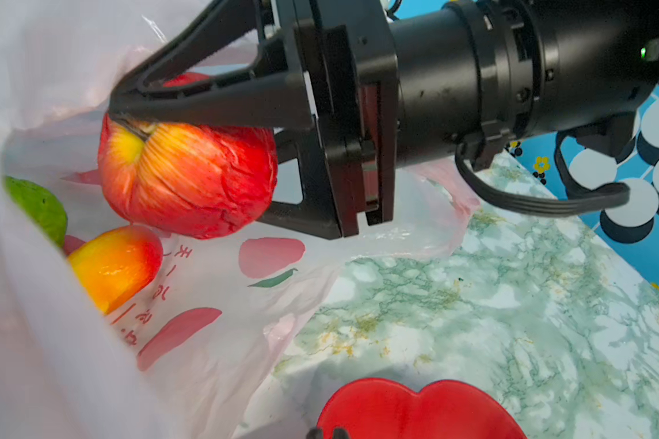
Set the gripper width for the red apple: how wide is it (cm)?
4.0 centimeters

How long would the red apple be if I held it up to a ruler (cm)?
6.8 centimeters

